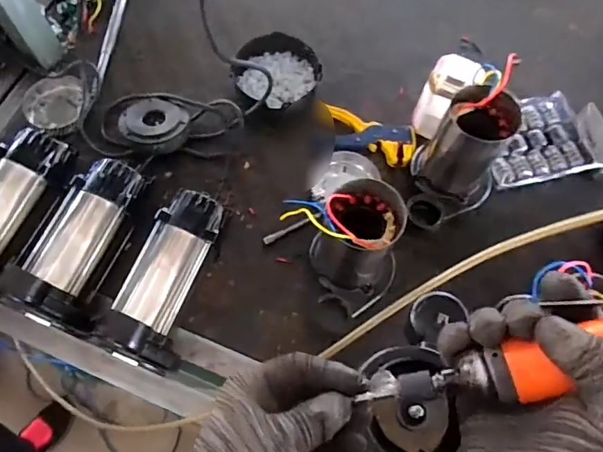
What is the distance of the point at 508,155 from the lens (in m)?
0.785

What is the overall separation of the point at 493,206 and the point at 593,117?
23.0cm

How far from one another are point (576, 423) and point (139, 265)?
499mm

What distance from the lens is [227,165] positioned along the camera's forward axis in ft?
2.565

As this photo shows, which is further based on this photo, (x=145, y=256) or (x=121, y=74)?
(x=121, y=74)

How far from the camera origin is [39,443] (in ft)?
4.026

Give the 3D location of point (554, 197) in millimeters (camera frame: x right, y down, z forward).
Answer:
(380, -43, 760)

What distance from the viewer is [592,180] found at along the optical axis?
0.761 m

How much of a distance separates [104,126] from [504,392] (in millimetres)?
709

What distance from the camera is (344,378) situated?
1.094 feet

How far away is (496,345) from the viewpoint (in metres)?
0.303

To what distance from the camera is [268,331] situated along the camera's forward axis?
0.664 m

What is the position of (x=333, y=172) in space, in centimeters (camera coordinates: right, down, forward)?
(4.9, -8.4, 78.0)

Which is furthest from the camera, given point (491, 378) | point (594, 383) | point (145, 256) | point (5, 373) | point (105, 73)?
point (5, 373)

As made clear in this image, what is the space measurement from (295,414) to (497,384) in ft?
0.405

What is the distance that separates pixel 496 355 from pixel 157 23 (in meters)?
0.812

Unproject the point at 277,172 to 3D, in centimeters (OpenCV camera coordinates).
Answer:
(-4.0, -8.4, 77.3)

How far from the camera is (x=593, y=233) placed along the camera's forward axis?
75.7cm

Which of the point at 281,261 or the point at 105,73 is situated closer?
the point at 281,261

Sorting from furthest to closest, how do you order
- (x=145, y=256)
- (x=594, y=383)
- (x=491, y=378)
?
(x=145, y=256)
(x=491, y=378)
(x=594, y=383)

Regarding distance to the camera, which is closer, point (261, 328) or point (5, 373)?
point (261, 328)

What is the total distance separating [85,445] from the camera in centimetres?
134.4

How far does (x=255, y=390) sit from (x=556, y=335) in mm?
186
